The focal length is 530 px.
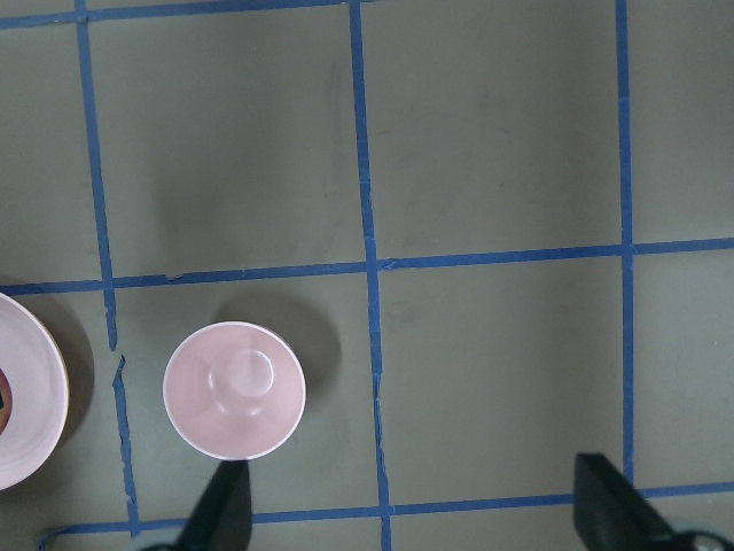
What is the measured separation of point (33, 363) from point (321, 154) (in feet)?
1.086

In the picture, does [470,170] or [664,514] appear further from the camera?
[664,514]

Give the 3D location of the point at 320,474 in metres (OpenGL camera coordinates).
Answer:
(-0.046, -0.191, -0.515)

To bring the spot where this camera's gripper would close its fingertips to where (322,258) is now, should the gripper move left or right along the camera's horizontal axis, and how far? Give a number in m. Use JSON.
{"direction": "left", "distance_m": 0.054}

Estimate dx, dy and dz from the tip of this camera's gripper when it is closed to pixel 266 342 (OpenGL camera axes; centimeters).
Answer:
(-10.5, -0.2, -32.4)

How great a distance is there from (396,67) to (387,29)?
33 mm

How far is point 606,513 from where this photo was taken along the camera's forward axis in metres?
0.126

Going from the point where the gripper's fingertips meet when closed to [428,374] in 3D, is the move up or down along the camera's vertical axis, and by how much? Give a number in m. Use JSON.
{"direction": "down", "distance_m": 0.034}

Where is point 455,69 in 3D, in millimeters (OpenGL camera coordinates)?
(77, 184, -472)

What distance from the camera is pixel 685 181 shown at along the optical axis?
0.485m

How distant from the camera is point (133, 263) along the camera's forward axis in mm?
490

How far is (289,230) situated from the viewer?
1.599 ft

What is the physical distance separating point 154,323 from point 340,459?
218mm

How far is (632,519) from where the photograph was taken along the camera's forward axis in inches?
4.49

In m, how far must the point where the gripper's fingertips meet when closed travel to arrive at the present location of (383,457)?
0.371

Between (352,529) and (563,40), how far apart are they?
0.496 m

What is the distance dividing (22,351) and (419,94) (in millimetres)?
435

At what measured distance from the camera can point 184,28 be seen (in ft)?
1.531

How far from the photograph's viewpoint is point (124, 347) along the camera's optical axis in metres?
0.499

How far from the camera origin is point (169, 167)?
0.480 metres

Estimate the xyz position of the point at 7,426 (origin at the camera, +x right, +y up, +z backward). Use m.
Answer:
(-0.342, -0.141, -0.501)

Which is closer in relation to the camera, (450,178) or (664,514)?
(450,178)

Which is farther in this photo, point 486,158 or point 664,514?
point 664,514

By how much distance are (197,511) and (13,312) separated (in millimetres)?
459

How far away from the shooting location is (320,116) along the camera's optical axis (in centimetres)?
47.6
